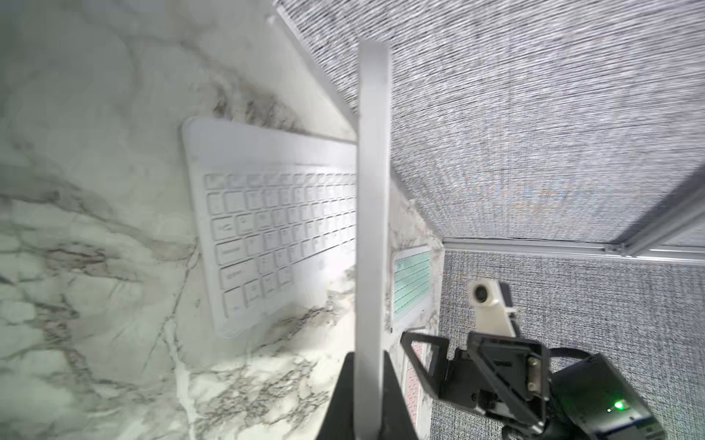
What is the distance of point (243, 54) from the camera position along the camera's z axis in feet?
0.647

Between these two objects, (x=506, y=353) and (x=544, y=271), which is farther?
(x=544, y=271)

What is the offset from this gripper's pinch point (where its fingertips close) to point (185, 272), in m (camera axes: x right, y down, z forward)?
(-0.115, -0.021, 0.067)

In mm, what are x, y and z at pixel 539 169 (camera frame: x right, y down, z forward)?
(321, -92, 443)

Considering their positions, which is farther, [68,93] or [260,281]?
[260,281]

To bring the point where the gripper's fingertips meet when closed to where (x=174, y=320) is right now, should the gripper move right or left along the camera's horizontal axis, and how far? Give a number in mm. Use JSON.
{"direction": "left", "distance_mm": 119}

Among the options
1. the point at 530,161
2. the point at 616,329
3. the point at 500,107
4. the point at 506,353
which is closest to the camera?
the point at 506,353

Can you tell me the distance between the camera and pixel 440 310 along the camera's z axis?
843mm

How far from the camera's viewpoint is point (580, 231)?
0.641 metres

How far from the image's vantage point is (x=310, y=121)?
0.266m

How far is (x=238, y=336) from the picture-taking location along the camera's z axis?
7.68 inches

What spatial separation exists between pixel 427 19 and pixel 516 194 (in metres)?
0.415

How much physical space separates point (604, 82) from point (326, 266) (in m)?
0.370

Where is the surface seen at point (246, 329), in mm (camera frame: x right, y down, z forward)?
(-93, 80, 201)

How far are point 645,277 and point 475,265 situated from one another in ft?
1.311

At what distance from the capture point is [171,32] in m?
0.154

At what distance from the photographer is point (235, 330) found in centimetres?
19.3

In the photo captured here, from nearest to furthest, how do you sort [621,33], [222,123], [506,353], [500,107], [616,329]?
[222,123] → [506,353] → [621,33] → [500,107] → [616,329]

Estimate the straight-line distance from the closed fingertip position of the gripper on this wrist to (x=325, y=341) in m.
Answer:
0.216

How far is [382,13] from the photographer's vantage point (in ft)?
0.822

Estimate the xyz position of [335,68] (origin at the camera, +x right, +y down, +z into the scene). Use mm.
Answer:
(-31, -178, 300)

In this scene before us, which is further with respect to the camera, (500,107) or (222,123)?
(500,107)

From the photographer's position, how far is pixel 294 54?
24.6 cm

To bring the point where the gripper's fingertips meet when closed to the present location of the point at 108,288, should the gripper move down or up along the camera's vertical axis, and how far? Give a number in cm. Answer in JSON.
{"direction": "up", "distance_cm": 1.8}

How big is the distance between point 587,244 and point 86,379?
967 mm

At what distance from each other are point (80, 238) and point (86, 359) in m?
0.058

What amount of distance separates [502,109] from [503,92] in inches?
1.14
